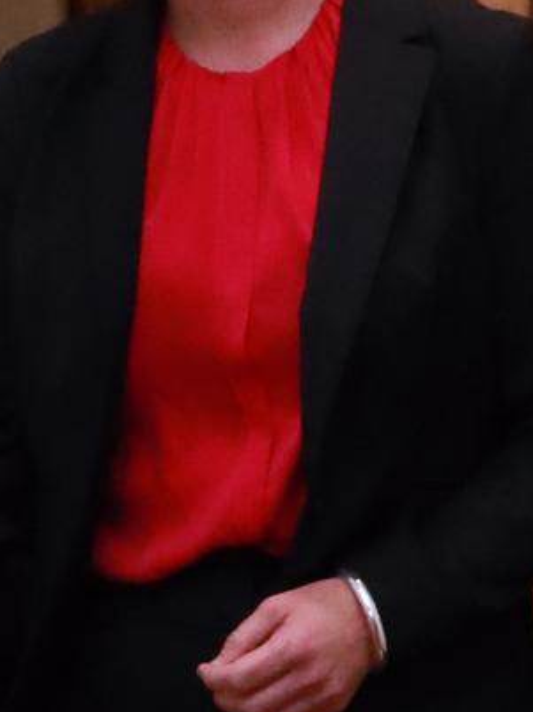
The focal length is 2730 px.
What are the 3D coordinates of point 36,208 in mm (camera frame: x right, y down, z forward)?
(-200, -129, 2370)

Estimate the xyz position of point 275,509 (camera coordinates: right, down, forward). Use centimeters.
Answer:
(1, 13, 225)

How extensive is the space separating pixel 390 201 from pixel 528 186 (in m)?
0.12

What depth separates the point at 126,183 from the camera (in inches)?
91.5

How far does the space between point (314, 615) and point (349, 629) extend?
39 millimetres

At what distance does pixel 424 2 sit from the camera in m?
2.34

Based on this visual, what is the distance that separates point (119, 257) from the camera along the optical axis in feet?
7.51

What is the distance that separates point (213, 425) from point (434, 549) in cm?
21

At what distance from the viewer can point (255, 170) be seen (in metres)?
2.29

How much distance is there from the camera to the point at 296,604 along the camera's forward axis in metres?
2.16

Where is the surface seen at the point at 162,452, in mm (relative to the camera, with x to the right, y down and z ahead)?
(-89, 82, 2316)

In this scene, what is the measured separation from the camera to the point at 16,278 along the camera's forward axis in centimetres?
237

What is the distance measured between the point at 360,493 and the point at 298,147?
299 mm

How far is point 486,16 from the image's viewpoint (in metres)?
2.33

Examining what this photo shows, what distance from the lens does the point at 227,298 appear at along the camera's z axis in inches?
88.6

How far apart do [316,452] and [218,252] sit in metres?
0.20

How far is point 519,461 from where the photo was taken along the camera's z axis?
2.28 metres

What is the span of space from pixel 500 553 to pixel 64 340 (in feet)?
1.35
